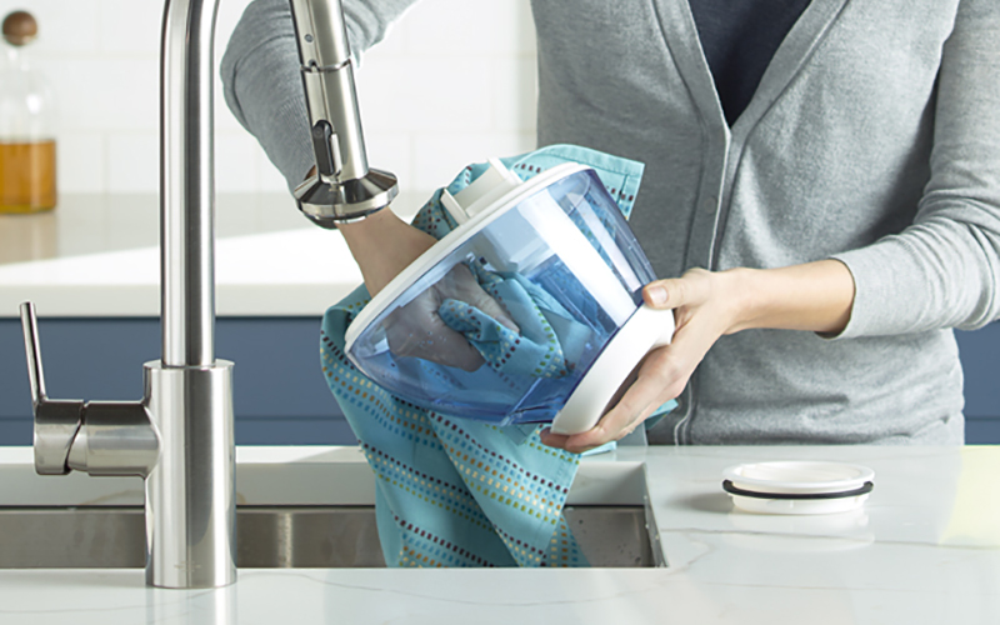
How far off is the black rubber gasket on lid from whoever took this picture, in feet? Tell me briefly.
4 ft.
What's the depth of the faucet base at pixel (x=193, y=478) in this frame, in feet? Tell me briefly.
Its depth is about 3 ft.
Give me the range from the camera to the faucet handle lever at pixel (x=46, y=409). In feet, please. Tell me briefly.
I'd say 3 ft.
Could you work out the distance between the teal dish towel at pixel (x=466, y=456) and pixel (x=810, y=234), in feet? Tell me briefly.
I'd say 2 ft.
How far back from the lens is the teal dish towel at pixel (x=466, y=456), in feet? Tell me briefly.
The teal dish towel at pixel (x=466, y=456) sits about 4 ft away.
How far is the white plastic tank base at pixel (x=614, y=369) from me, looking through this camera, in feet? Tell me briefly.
4 ft or so.
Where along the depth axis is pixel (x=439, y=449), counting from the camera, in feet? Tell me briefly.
I'd estimate 4 ft.
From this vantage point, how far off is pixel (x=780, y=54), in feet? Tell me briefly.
5 ft, roughly.
